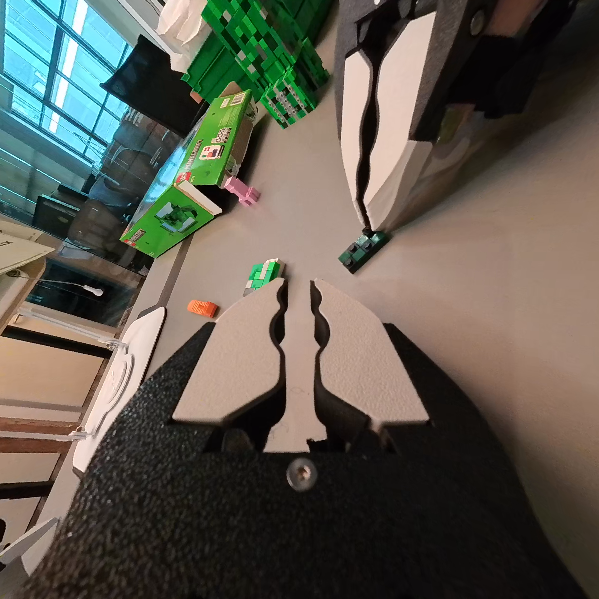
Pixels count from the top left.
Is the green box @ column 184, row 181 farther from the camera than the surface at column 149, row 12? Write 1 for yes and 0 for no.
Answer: 0
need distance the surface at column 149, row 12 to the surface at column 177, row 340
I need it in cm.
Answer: around 459 centimetres
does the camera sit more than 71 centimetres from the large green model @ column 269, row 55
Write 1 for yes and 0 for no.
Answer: 0
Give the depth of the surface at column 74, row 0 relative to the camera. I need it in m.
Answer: around 3.00 metres
